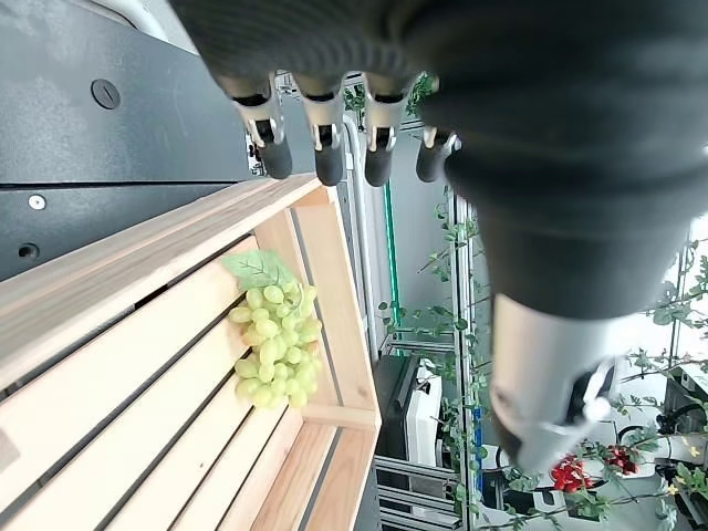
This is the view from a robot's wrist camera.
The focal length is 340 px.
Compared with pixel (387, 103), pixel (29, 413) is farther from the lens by 6.4 cm.
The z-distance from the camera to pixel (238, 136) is 40.0 cm.
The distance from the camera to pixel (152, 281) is 15.5 cm.
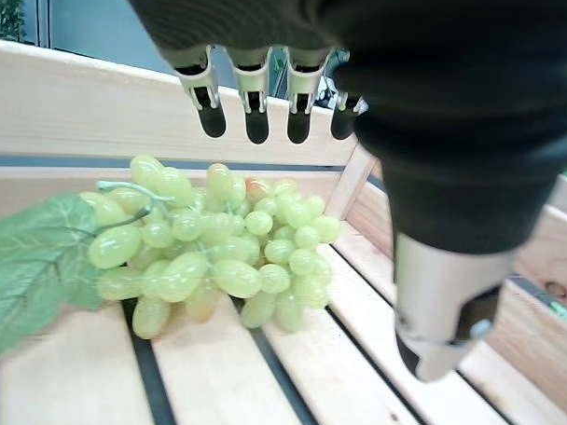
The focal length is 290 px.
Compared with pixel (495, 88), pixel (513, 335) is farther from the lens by 24.5 cm.
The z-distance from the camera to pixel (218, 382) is 17.9 cm.
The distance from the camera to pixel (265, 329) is 22.7 cm.
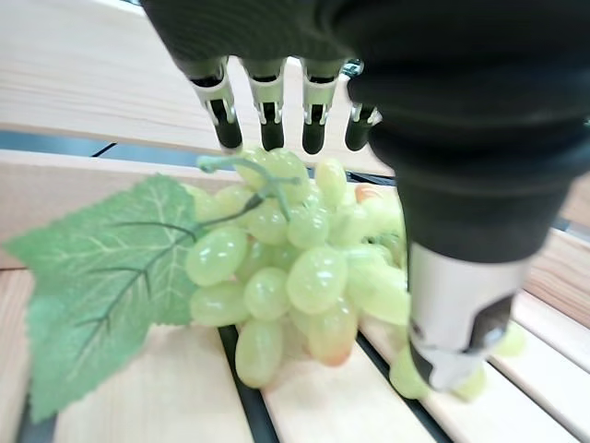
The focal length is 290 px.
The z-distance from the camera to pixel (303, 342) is 13.0 cm.
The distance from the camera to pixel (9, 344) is 10.9 cm.
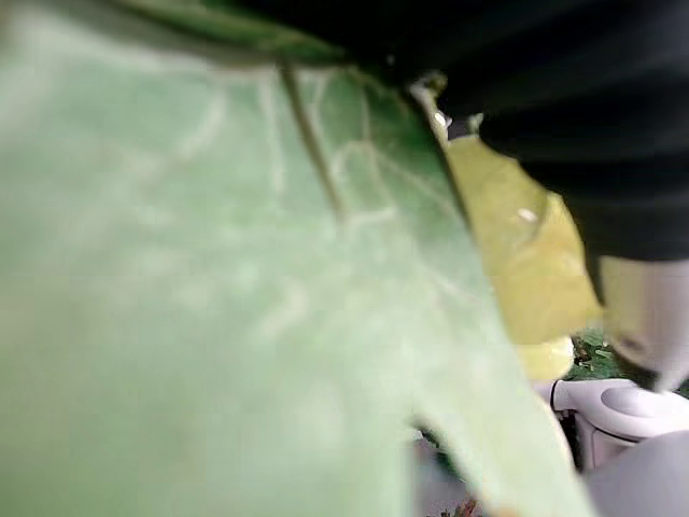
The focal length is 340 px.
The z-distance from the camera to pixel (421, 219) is 9.7 cm.
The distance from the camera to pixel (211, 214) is 7.3 cm.
